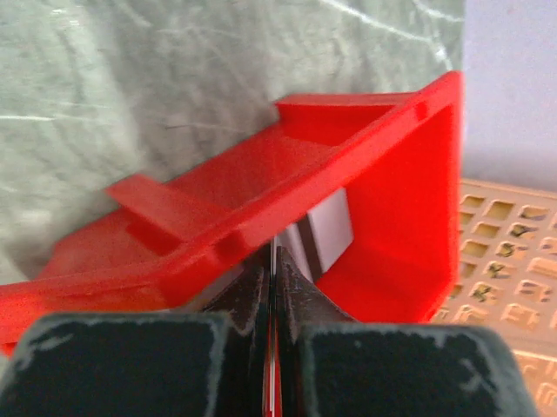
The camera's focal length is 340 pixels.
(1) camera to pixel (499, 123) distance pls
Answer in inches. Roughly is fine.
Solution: about 12 inches
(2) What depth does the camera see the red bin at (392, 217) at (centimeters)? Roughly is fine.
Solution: about 19 centimeters
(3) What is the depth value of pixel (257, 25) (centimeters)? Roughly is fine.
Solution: about 16 centimeters
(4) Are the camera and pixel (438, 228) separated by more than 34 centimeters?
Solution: no
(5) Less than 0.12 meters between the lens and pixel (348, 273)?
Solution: no
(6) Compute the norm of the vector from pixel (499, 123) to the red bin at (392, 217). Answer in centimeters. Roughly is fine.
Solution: about 21 centimeters
